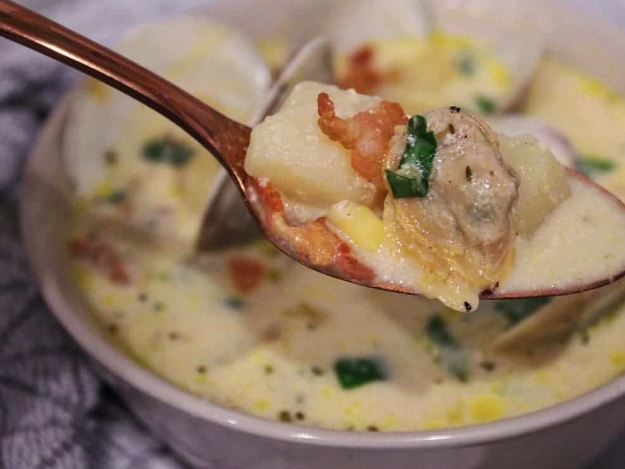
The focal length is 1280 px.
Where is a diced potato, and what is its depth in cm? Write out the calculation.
Location: (308, 148)
Endpoints: (295, 87), (323, 207)
Size in the image = sqrt((323 - 295)^2 + (207 - 87)^2) = 123 px
True size: about 1.9 cm
Distance from the camera = focal length * true size / size in the image = 1280 * 1.9 / 123 = 19.8 cm
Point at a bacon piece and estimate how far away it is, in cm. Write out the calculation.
Location: (311, 239)
Endpoints: (254, 188), (370, 281)
Size in the image = sqrt((370 - 254)^2 + (281 - 188)^2) = 149 px
True size: about 2.3 cm
Distance from the camera = focal length * true size / size in the image = 1280 * 2.3 / 149 = 19.8 cm
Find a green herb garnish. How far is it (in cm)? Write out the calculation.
Location: (414, 161)
Endpoints: (404, 197), (425, 118)
Size in the image = sqrt((425 - 404)^2 + (197 - 118)^2) = 82 px
True size: about 1.2 cm
Distance from the camera = focal length * true size / size in the image = 1280 * 1.2 / 82 = 18.7 cm
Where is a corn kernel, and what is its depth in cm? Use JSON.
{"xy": [358, 224], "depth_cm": 19.7}
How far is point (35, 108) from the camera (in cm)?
28.7
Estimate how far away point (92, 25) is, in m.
0.324
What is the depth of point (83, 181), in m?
0.271
